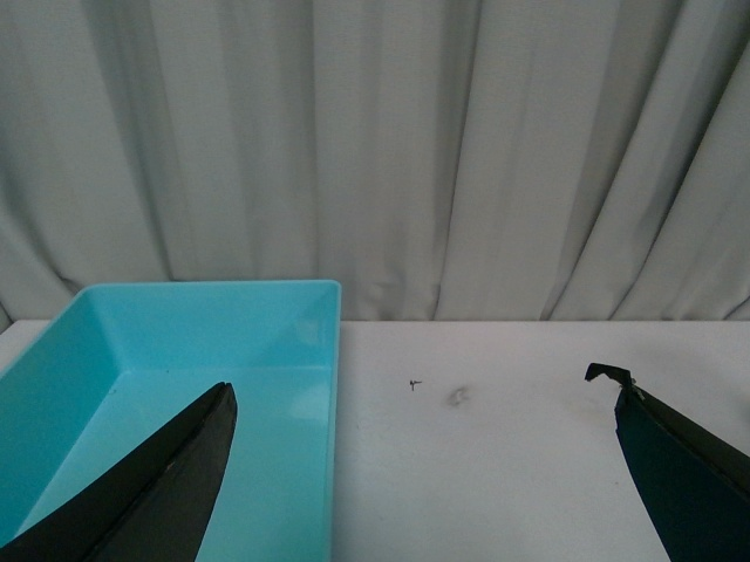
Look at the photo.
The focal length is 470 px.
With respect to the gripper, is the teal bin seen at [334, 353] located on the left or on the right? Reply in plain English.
Relative to the end effector, the teal bin seen at [334, 353] falls on the left.
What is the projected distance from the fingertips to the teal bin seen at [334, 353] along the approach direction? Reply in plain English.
Looking down the gripper's axis, the fingertips are behind the teal bin seen at [334, 353] by 0.216 m.
